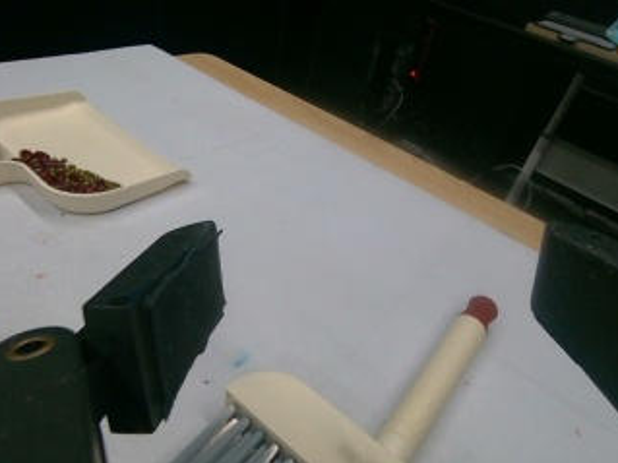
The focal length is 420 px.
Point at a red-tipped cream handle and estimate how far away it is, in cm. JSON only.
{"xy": [405, 429], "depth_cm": 21.5}
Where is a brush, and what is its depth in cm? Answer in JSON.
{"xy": [278, 425], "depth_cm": 19.8}
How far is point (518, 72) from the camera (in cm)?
156.8
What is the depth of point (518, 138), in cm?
163.9
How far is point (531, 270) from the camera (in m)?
0.374
